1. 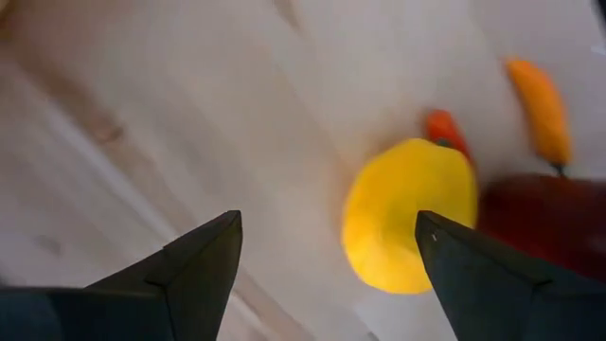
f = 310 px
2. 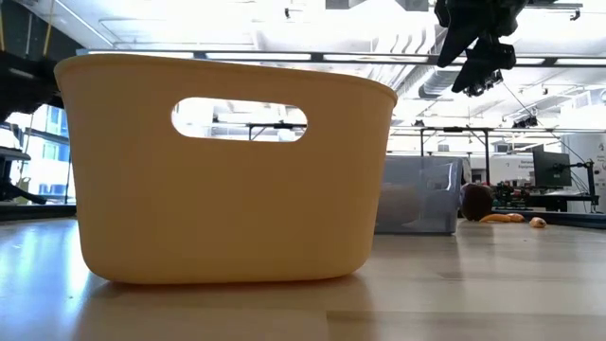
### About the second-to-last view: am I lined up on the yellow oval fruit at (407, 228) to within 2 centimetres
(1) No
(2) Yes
(1)

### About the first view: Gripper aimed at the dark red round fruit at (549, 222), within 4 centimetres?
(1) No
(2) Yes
(1)

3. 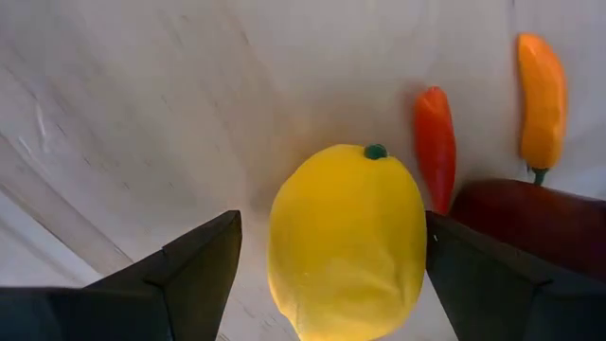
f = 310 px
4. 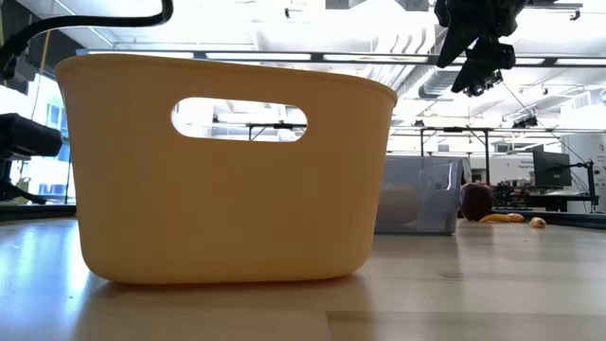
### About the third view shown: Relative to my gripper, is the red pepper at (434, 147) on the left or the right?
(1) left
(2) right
(2)

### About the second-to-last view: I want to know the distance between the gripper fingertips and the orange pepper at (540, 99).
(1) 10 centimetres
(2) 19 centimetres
(1)

